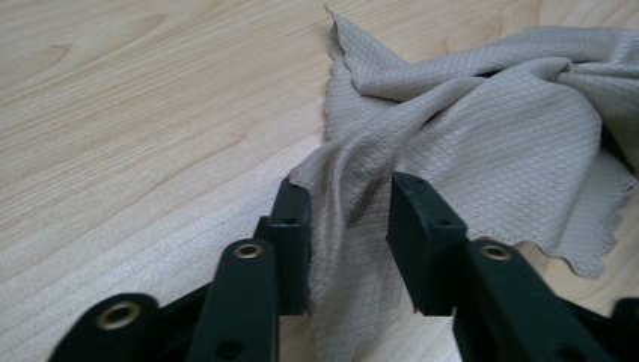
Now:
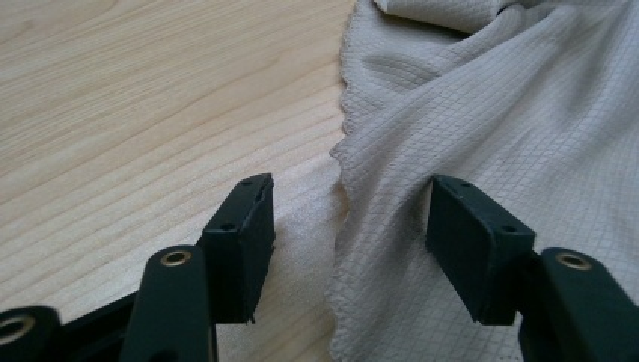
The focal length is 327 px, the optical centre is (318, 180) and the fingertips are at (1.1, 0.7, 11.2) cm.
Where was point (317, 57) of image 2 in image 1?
[285, 132]
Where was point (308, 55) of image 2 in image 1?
[277, 129]
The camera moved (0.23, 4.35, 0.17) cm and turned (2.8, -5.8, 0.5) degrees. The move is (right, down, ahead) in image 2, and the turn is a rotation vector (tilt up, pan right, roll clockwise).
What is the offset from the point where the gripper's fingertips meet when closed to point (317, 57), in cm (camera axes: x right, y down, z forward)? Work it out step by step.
Match in image 1: (285, 132)
Lens distortion: small
Without the rotation = (285, 132) rotated by (-2.8, 5.8, -0.5) degrees = (318, 149)
Shift in y = 149 − 57 = 92 px
Pixels from centre = 149 − 180 = -31 px
Depth = (focal length × move down − pixels from centre × move ahead) ÷ shift = (327 × 4.35 − (-31) × 0.17) ÷ 92 = (1422.45 − (-5.27)) ÷ 92 = 1427.72 ÷ 92 = 15.5 cm
Right of the camera = (x − centre x) × depth ÷ focal length = (317 − 318) × 15.5 ÷ 327 = 0.0 cm
Down from the camera = (y − centre y) × depth ÷ focal length = (57 − 180) × 15.5 ÷ 327 = -5.8 cm
Offset = (right, down, depth) − fingertips = (0.0, -5.8, 15.5) − (1.1, 0.7, 11.2) = (-1.1, -6.5, 4.3) cm
Between the fingers? no
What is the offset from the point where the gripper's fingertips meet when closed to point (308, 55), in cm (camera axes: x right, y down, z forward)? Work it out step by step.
Match in image 1: (277, 129)
Lens distortion: small
Without the rotation = (277, 129) rotated by (-2.8, 5.8, -0.5) degrees = (310, 146)
Shift in y = 146 − 55 = 91 px
Pixels from centre = 146 − 180 = -34 px
Depth = (focal length × move down − pixels from centre × move ahead) ÷ shift = (327 × 4.35 − (-34) × 0.17) ÷ 91 = (1422.45 − (-5.78)) ÷ 91 = 1428.23 ÷ 91 = 15.7 cm
Right of the camera = (x − centre x) × depth ÷ focal length = (308 − 318) × 15.7 ÷ 327 = -0.5 cm
Down from the camera = (y − centre y) × depth ÷ focal length = (55 − 180) × 15.7 ÷ 327 = -6.0 cm
Offset = (right, down, depth) − fingertips = (-0.5, -6.0, 15.7) − (1.1, 0.7, 11.2) = (-1.6, -6.7, 4.5) cm
Between the fingers? no
